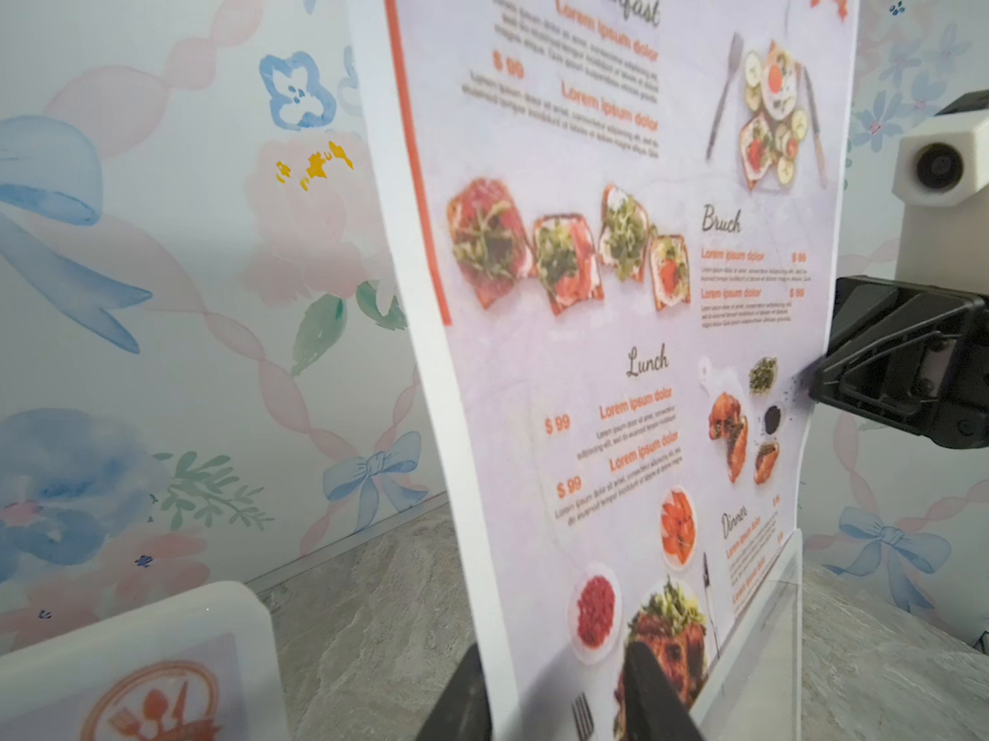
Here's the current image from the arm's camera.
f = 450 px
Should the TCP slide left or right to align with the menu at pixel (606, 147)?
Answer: right
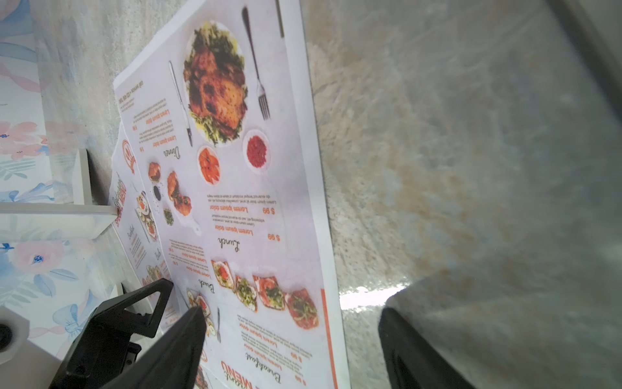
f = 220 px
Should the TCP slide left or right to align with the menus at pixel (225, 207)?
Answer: left
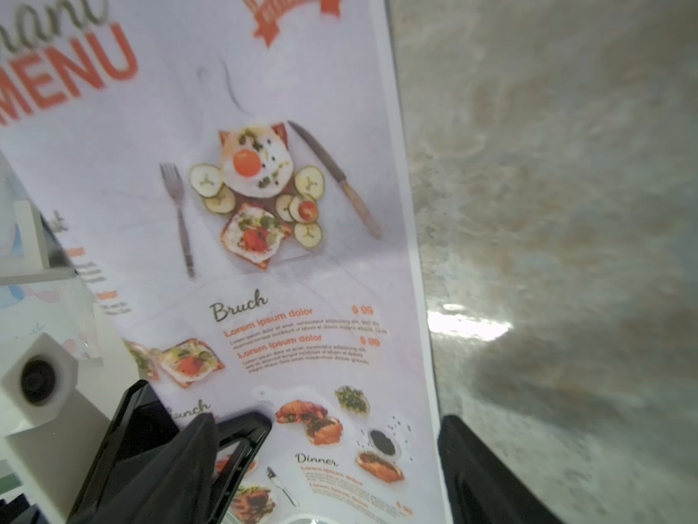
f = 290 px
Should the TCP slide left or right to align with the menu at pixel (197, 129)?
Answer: left
